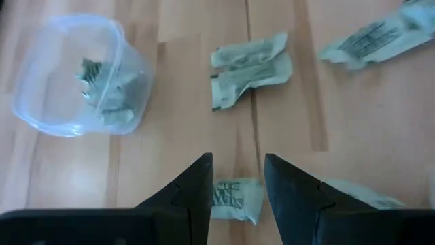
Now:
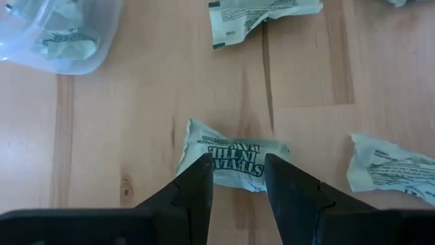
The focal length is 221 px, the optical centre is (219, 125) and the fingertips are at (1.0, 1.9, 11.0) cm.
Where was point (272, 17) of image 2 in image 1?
[253, 87]
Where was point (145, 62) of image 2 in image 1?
[166, 123]
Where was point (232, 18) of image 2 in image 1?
[226, 87]
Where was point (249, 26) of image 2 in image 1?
[238, 93]
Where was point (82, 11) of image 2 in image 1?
[124, 94]
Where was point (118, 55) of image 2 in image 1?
[149, 118]
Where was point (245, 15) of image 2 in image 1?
[235, 84]
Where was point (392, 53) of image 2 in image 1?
[360, 106]
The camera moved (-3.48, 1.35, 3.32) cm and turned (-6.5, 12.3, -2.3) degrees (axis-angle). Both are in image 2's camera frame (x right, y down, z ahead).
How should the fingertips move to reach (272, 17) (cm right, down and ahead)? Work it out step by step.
In image 1: (253, 87)
Lens distortion: small
Without the rotation = (253, 87) rotated by (6.5, -12.3, 2.3) degrees = (208, 62)
Shift in x = 208 - 272 = -64 px
Pixels from centre = 208 - 219 = -11 px
Depth = (focal length * move right - pixels from centre * move ahead) / shift = (221 * (-3.48) - (-11) * 3.32) / (-64) = (-769.08 - (-36.52)) / (-64) = -732.56 / (-64) = 11.4 cm
Right of the camera = (x - centre x) * depth / focal length = (272 - 219) * 11.4 / 221 = 2.7 cm
Down from the camera = (y - centre y) * depth / focal length = (17 - 125) * 11.4 / 221 = -5.6 cm
From the fingertips = (right, down, depth) - fingertips = (2.7, -5.6, 11.4) - (1.0, 1.9, 11.0) = (1.7, -7.5, 0.4) cm
Between the fingers? no
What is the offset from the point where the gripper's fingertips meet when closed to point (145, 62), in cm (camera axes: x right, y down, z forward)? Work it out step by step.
In image 1: (166, 123)
Lens distortion: small
Without the rotation = (166, 123) rotated by (6.5, -12.3, 2.3) degrees = (112, 93)
Shift in x = 112 - 145 = -33 px
Pixels from centre = 112 - 219 = -107 px
Depth = (focal length * move right - pixels from centre * move ahead) / shift = (221 * (-3.48) - (-107) * 3.32) / (-33) = (-769.08 - (-355.24)) / (-33) = -413.84 / (-33) = 12.5 cm
Right of the camera = (x - centre x) * depth / focal length = (145 - 219) * 12.5 / 221 = -4.2 cm
Down from the camera = (y - centre y) * depth / focal length = (62 - 125) * 12.5 / 221 = -3.6 cm
From the fingertips = (right, down, depth) - fingertips = (-4.2, -3.6, 12.5) - (1.0, 1.9, 11.0) = (-5.2, -5.5, 1.5) cm
Between the fingers? no
